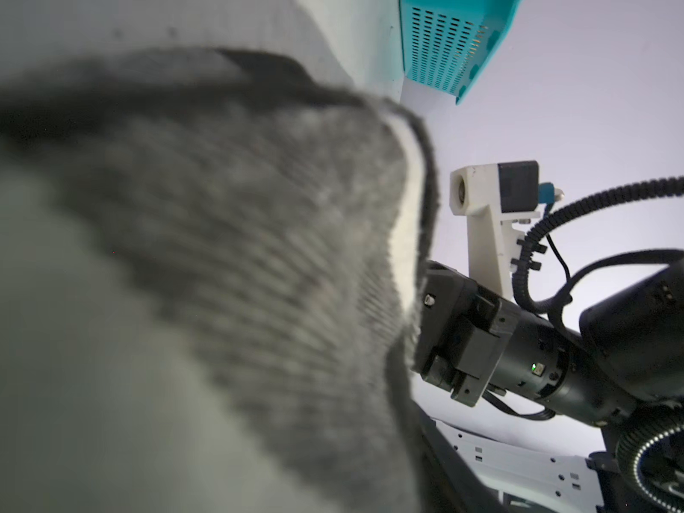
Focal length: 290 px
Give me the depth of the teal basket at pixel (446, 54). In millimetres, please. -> 382 millimetres
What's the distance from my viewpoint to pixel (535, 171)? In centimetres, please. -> 19.8 centimetres
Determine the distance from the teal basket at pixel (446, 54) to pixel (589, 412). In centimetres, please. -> 38.5 centimetres
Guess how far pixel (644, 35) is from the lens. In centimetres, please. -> 50.8 centimetres
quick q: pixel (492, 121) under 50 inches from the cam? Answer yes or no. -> Yes
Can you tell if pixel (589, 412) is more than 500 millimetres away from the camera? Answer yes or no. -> No
